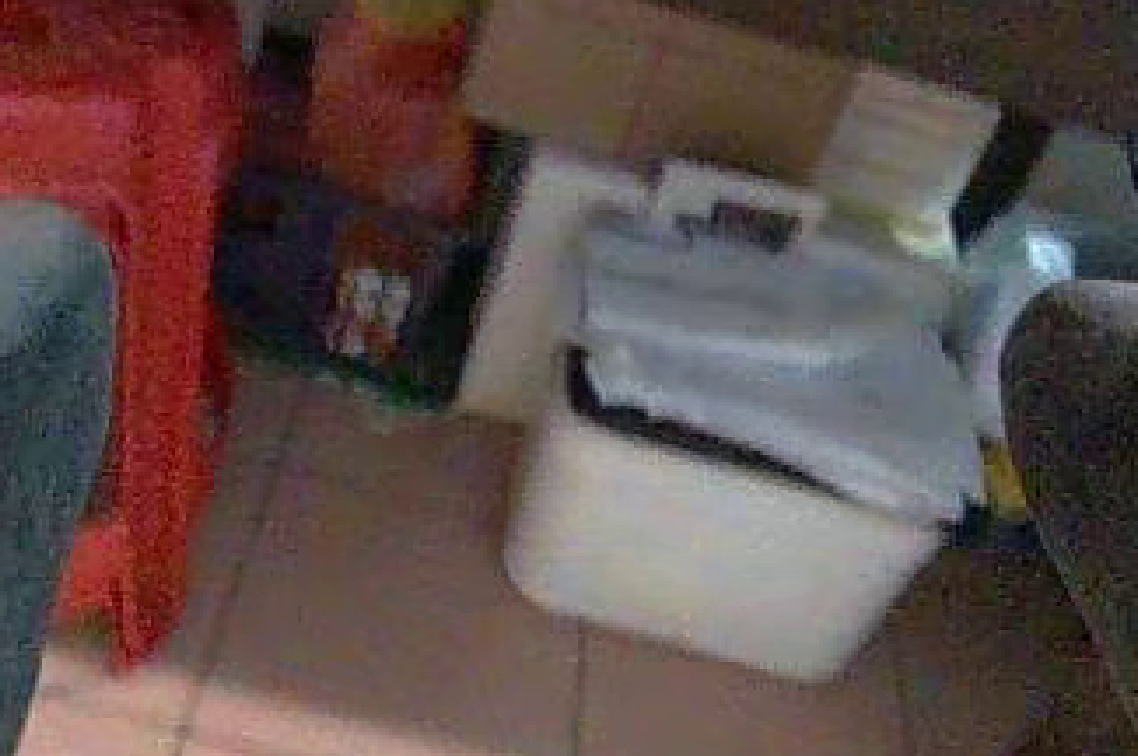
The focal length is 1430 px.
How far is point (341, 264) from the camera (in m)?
1.277
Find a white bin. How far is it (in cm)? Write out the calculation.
Pixel: (821, 582)
Endpoints: (522, 471), (878, 626)
Size in pixels = sqrt((878 - 522)^2 + (626 - 471)^2) = 388 px
Real size: about 30.4 cm
Distance = focal length * real size / size in pixels = 1430 * 30.4 / 388 = 112.0 cm
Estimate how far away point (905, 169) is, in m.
1.221
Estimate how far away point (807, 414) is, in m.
1.027
